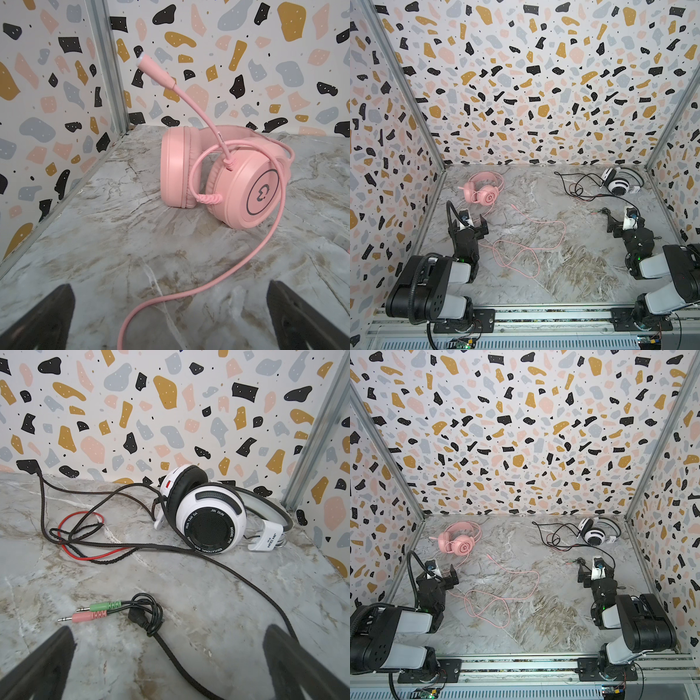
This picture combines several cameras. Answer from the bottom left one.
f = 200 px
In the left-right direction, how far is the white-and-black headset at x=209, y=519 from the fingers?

Looks like 0.053 m right.

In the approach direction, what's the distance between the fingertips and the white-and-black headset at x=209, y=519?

Something like 0.166 m.

